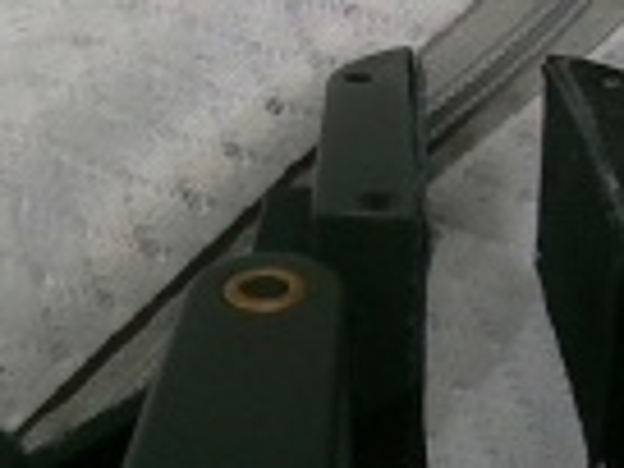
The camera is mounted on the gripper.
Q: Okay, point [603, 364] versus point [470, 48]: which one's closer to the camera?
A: point [603, 364]
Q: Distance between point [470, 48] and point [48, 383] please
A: about 2.3 inches
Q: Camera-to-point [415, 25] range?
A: about 4.5 inches
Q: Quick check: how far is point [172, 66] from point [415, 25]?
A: about 1.1 inches
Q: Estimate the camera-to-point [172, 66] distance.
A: about 4.5 inches
